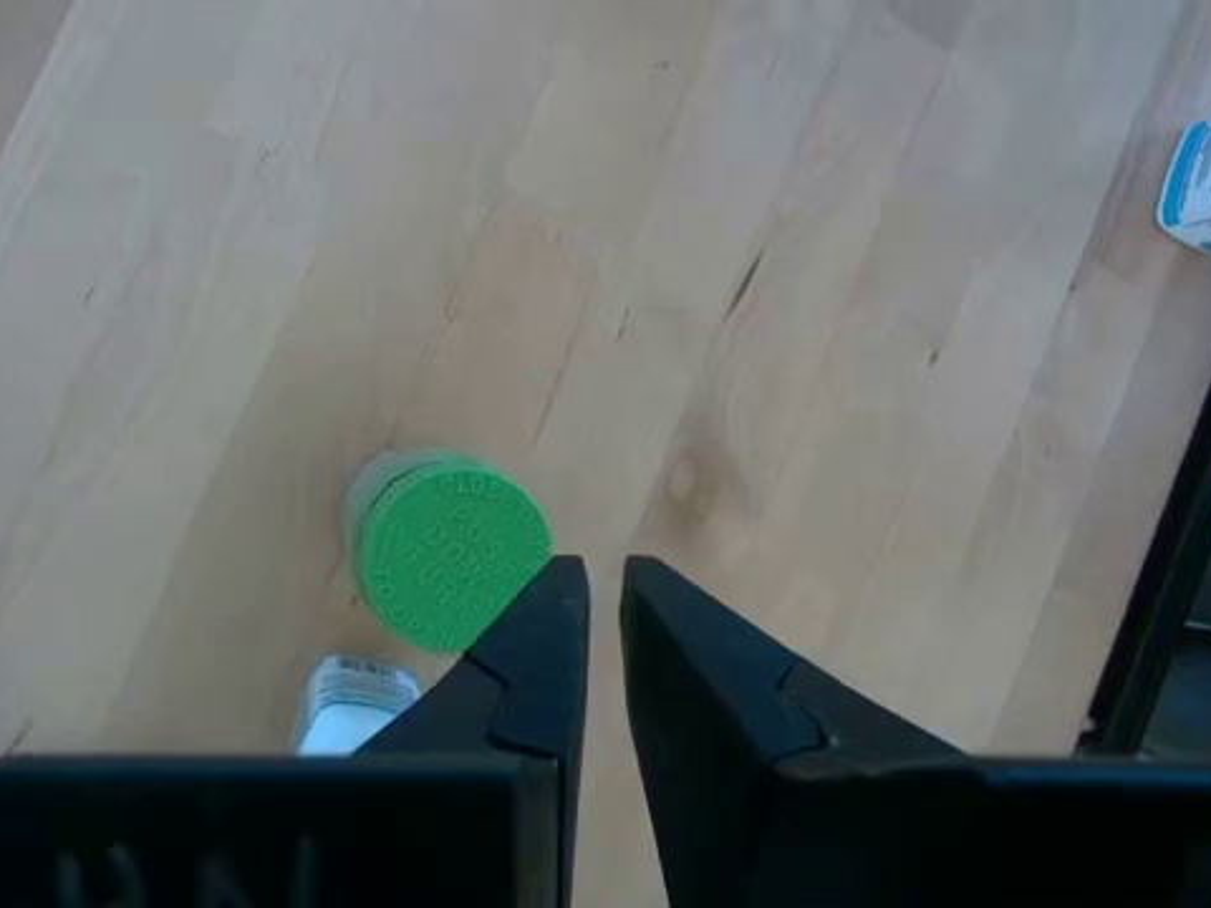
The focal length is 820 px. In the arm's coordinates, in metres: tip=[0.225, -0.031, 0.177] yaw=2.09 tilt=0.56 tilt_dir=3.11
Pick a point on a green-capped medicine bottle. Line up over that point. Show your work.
Green-capped medicine bottle: pixel (455, 553)
Spot straight below the gripper: (458, 589)
Offset right in the image: about -0.001 m
Offset up in the image: about 0.009 m
Image right, in the arm's axes = (cos(yaw), sin(yaw)) = (cos(2.09), sin(2.09)) = (-0.496, 0.868)
Image up, in the arm's axes = (-sin(yaw), cos(yaw)) = (-0.868, -0.496)
Move = offset right * image right + offset up * image up = -0.001 * (-0.496, 0.868) + 0.009 * (-0.868, -0.496) = (-0.007, -0.005) m
New position = tip + move = (0.225, -0.031) + (-0.007, -0.005) = (0.218, -0.036) m
Distance to move = sqrt((-0.007)^2 + (-0.005)^2) = 0.009 m
Lined up to begin with (within 0.02 m)? 0.009 < 0.02, so yes
